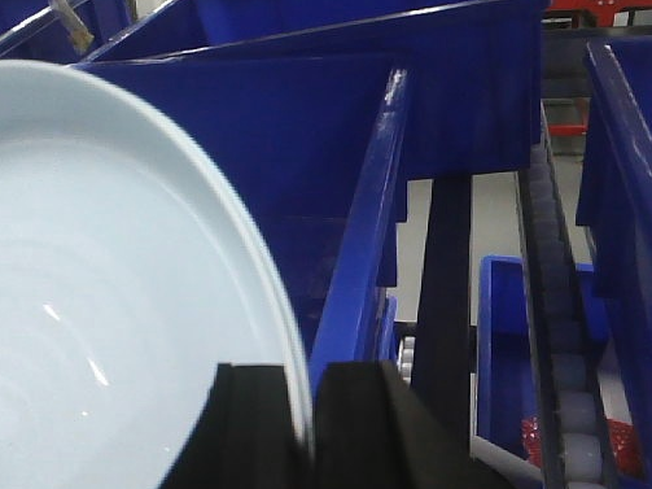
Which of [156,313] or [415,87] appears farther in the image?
[415,87]

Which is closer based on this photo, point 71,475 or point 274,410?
point 274,410

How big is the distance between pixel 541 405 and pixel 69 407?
0.386 metres

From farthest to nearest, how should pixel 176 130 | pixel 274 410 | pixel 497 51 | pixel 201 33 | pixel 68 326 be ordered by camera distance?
pixel 201 33 > pixel 497 51 > pixel 68 326 > pixel 176 130 > pixel 274 410

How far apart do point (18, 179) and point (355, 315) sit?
15.5 centimetres

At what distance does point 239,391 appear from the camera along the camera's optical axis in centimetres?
10.2

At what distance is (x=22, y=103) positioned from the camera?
15.6 centimetres

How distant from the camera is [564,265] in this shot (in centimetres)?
58.0

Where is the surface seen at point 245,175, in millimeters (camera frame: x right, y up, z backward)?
(-83, 71, -656)

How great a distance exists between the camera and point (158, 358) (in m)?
0.154

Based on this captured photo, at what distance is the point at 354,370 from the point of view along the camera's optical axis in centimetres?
11.0

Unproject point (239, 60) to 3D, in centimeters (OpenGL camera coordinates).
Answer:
(-8.1, 17.3, -59.4)

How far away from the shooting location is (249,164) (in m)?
0.648

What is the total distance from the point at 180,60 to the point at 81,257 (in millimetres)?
486

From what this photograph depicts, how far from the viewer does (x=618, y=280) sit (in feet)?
1.551

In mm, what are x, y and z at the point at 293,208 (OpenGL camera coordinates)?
(-34, 38, -663)

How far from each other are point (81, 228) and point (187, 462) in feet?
0.304

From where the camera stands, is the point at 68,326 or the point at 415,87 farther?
the point at 415,87

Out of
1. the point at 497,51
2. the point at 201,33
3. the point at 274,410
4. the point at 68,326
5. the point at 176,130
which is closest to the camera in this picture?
the point at 274,410

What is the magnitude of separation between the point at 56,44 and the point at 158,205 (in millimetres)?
822

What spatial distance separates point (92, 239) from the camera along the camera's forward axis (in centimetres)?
16.0

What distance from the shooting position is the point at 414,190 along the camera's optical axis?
65.5 centimetres

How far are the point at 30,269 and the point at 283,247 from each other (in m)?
0.463
